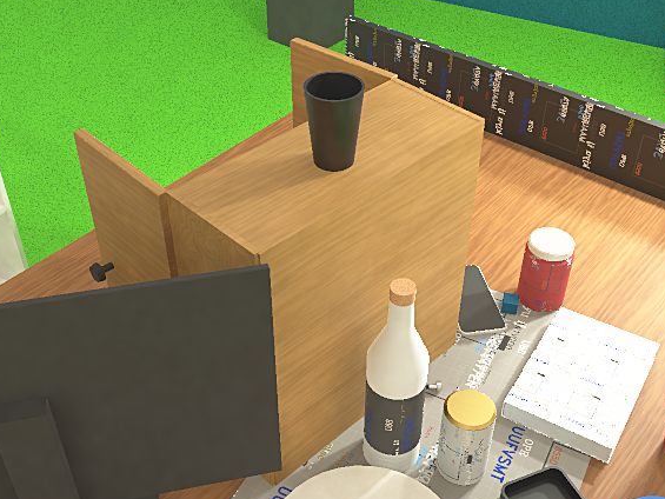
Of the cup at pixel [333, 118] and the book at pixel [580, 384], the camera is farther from the book.
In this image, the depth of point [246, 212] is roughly 91.0 centimetres.
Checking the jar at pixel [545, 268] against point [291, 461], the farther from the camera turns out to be the jar at pixel [545, 268].
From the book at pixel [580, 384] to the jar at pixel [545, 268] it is 19.0 centimetres.
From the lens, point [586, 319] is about 130.5 centimetres away.
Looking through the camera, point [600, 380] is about 120.9 centimetres away.
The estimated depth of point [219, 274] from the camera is 81.8 centimetres.
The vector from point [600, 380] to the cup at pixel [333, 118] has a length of 58.3 centimetres.
